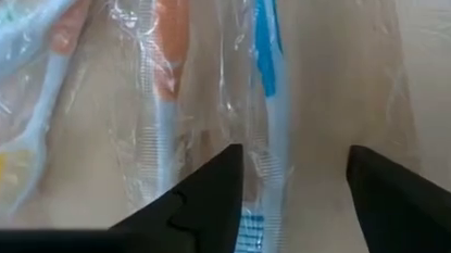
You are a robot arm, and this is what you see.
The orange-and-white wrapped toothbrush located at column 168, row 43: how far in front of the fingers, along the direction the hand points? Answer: 0.012 m
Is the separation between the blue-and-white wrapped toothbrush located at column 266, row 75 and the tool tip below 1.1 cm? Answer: No
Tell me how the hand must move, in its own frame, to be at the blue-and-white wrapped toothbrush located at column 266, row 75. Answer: 0.010 m left, 0.024 m up and 0.009 m forward
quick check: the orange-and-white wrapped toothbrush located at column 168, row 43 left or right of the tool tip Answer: Left
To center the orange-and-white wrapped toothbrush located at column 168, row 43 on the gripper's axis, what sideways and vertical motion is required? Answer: 0.040 m left and 0.033 m up
